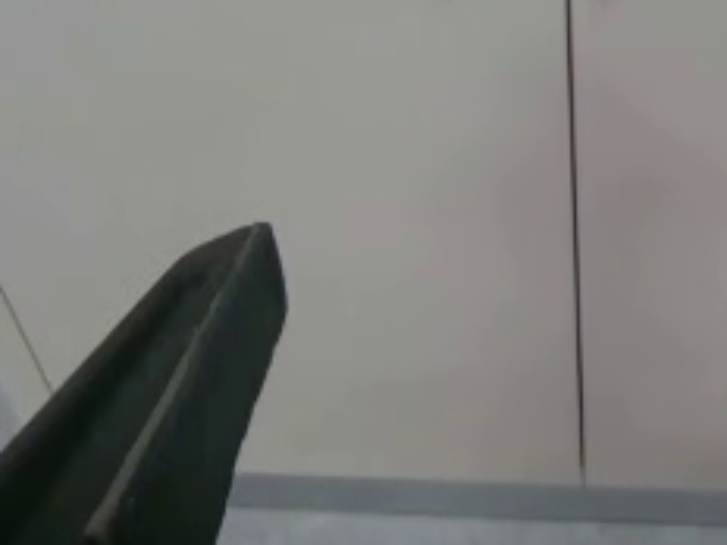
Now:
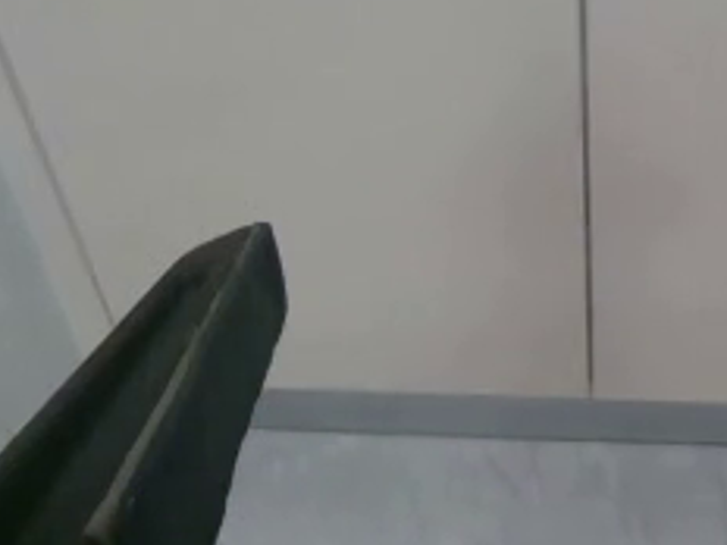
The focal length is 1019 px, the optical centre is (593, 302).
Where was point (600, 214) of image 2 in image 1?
[592, 294]
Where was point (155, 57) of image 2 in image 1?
[90, 129]
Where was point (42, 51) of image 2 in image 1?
out of view
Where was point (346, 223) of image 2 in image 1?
[310, 304]
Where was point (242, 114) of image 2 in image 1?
[191, 189]
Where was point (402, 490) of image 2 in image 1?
out of view
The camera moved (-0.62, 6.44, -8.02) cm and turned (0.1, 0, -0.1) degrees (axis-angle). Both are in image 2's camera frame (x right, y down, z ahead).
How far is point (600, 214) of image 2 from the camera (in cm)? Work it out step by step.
Same point in image 1: (592, 294)
Lens distortion: small
With the camera's turn undone = (592, 294) rotated by (-0.1, 0, 0.1) degrees = (592, 296)
Parallax in y = 296 - 214 = 82 px
Pixels from centre = 296 - 302 = -6 px
Depth = (focal length · move down - pixels from centre · move ahead) / parallax = (1019 · 6.44 - (-6) · (-8.02)) / 82 = (6562.36 - 48.12) / 82 = 6514.24 / 82 = 79.4 cm
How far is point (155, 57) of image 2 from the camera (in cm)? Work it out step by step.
Same point in image 1: (90, 129)
Lens distortion: small
With the camera's turn undone = (90, 129) rotated by (-0.1, 0, 0.1) degrees = (90, 130)
Parallax in y = 130 - 57 = 73 px
Pixels from centre = 130 - 302 = -172 px
Depth = (focal length · move down - pixels from centre · move ahead) / parallax = (1019 · 6.44 - (-172) · (-8.02)) / 73 = (6562.36 - 1379.44) / 73 = 5182.92 / 73 = 71.0 cm
